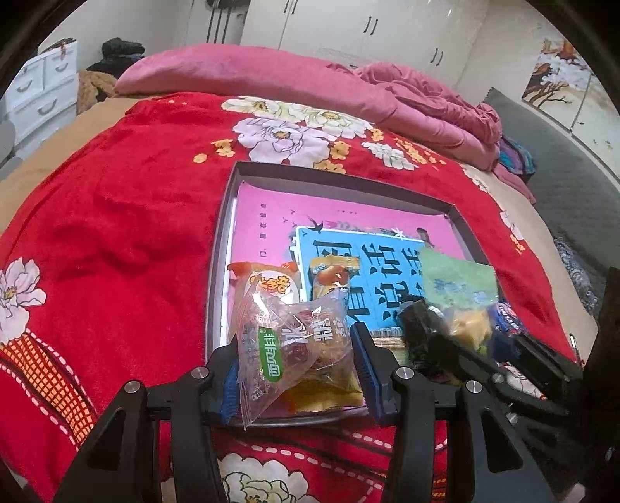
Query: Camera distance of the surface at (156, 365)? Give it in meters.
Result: ~0.120 m
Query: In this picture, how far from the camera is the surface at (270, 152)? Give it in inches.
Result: ~11.8 in
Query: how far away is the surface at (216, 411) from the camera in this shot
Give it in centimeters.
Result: ~6.4 cm
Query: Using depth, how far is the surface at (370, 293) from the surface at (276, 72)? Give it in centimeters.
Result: ~56.1 cm
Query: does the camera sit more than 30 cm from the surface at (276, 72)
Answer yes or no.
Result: yes
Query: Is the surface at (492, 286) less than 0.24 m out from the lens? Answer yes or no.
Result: yes
